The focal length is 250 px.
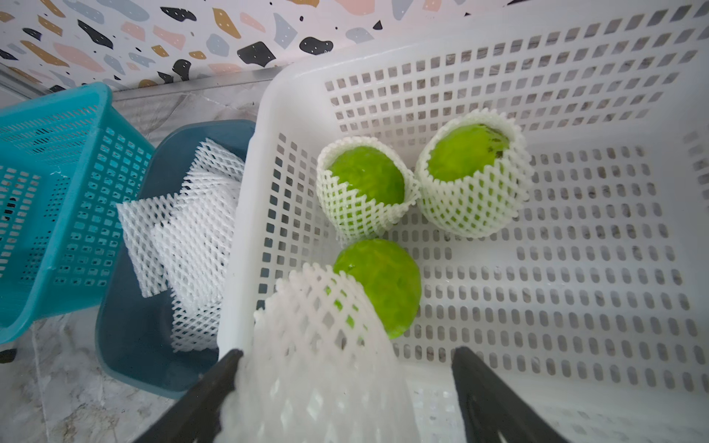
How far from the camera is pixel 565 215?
20.8 cm

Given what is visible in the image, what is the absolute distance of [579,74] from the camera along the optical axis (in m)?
0.178

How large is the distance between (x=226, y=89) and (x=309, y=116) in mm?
243

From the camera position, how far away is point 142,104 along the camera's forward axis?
1.403ft

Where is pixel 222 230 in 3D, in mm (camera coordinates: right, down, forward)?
(-119, 9, 233)

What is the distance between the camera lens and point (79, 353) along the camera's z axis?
0.327m

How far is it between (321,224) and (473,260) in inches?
5.43

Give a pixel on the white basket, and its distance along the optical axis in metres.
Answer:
(575, 276), 0.193 metres

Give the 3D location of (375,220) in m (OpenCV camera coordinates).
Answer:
(0.020, 0.000, 0.188)

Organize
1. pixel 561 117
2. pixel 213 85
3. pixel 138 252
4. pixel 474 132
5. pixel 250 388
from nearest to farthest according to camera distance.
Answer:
pixel 250 388, pixel 474 132, pixel 561 117, pixel 138 252, pixel 213 85

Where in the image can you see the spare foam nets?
(191, 237)

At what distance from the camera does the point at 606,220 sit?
0.195 m

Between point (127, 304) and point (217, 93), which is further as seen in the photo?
point (217, 93)

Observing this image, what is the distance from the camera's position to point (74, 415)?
30.5 centimetres

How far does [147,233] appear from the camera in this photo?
26.1cm

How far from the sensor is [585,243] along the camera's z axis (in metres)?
0.196

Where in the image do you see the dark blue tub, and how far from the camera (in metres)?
[134,345], 0.253 metres

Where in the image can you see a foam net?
(318, 345)

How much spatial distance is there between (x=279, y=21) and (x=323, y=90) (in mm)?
192

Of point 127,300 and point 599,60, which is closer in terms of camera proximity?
point 599,60

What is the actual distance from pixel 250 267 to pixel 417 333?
15.0 centimetres
